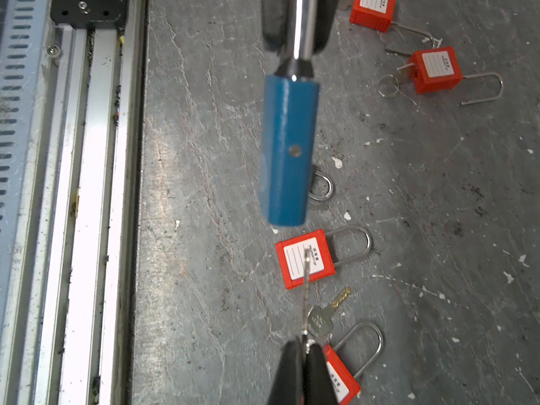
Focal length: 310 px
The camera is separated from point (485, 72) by 321 millimetres.
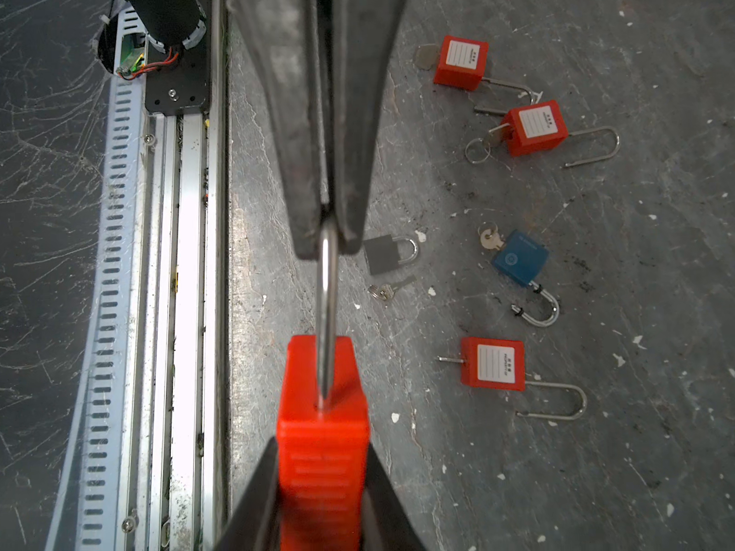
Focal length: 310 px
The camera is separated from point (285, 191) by 61 millimetres.
